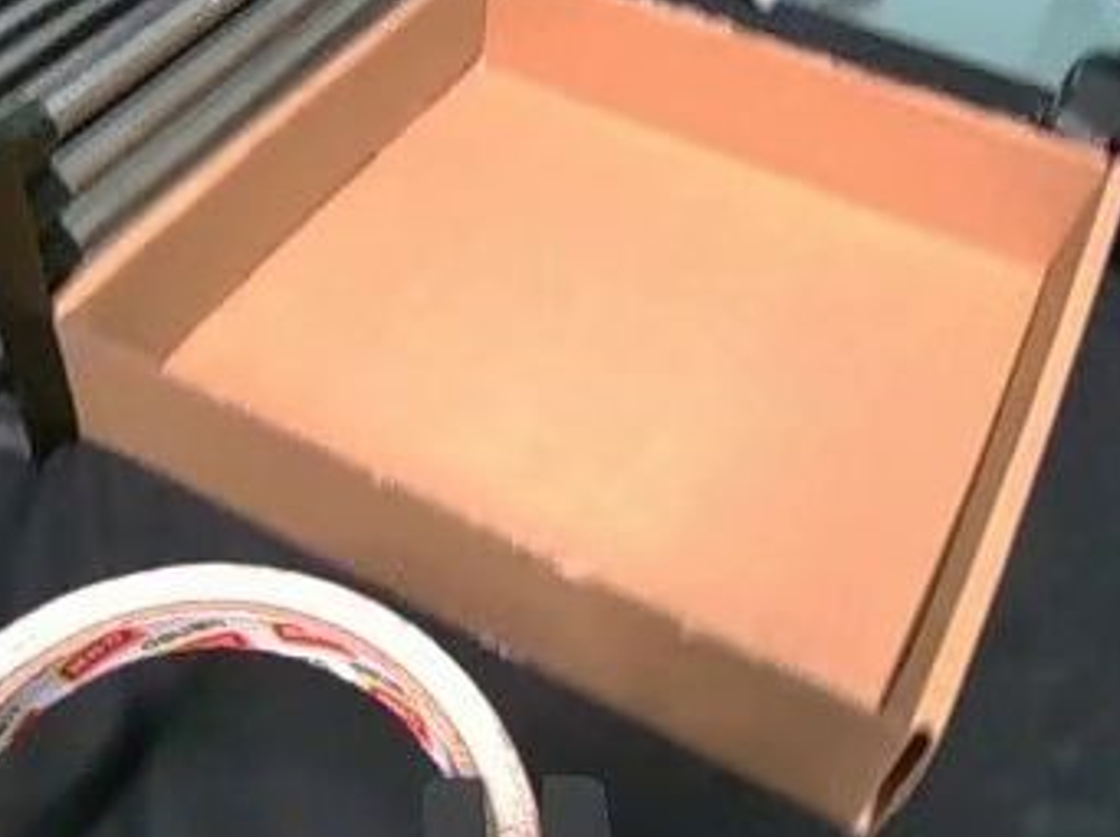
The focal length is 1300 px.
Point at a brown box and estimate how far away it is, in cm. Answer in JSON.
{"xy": [638, 333], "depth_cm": 34.1}
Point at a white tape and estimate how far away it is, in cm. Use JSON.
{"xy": [119, 622], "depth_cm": 18.5}
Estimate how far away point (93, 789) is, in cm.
24.7
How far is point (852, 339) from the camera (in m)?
0.34
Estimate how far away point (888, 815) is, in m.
0.25
